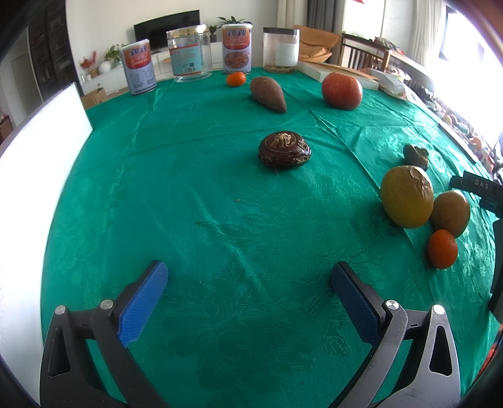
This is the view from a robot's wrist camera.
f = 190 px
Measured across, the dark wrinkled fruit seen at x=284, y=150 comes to 1.7 inches.
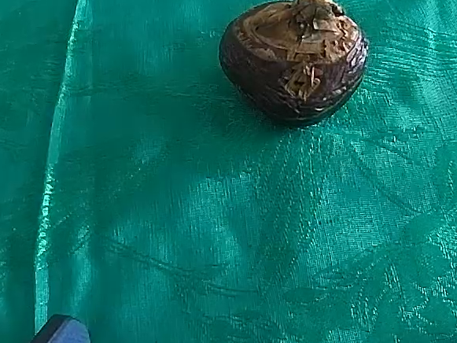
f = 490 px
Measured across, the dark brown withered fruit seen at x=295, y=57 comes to 1.4 inches.
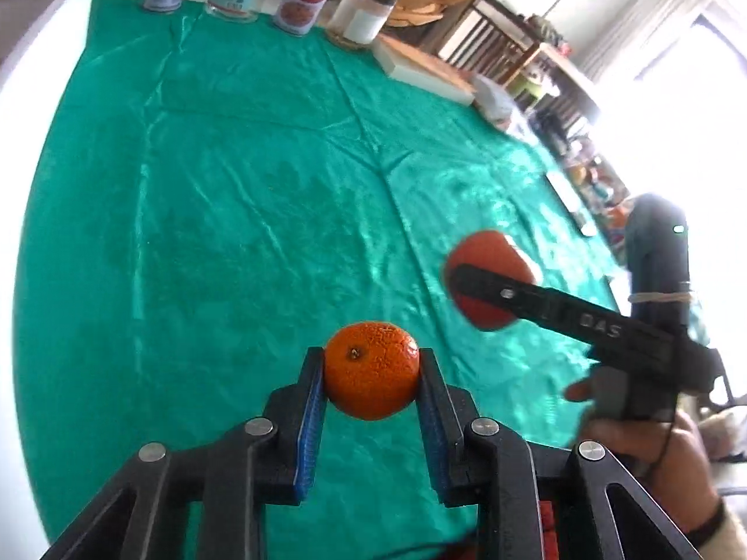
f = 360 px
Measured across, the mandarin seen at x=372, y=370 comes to 1.2 inches.
